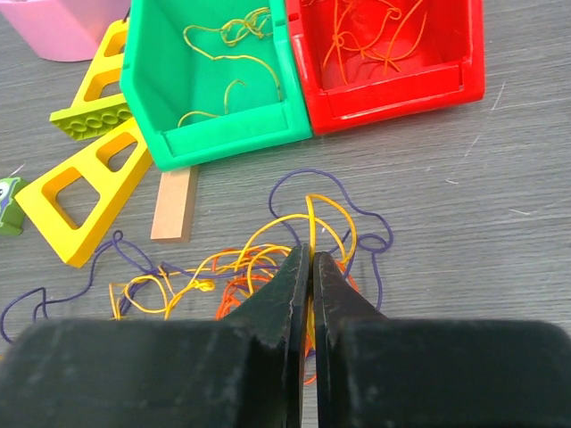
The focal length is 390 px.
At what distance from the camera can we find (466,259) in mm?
237

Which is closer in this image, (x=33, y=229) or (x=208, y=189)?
(x=208, y=189)

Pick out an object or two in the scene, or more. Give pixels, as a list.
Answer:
- cables (232,267)

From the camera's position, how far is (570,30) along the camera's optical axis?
281mm

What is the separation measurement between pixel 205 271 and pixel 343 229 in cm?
10.4

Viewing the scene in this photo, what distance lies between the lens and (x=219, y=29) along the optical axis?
377 mm

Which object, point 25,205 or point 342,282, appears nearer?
point 342,282

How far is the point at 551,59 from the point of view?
0.276m

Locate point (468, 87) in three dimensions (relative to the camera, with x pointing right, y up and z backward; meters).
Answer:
(0.122, 0.084, -0.246)

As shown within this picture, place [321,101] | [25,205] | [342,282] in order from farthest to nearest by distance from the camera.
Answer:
[25,205], [321,101], [342,282]

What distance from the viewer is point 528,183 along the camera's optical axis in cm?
24.4

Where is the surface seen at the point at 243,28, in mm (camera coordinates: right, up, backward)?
(-40, 177, -370)

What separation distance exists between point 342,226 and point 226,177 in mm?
105

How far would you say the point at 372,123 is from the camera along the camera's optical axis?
0.297 m

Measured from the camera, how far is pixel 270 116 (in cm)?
27.2

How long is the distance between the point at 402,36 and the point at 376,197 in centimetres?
15.1

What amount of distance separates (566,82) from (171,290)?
0.327 metres

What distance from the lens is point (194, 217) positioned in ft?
1.009
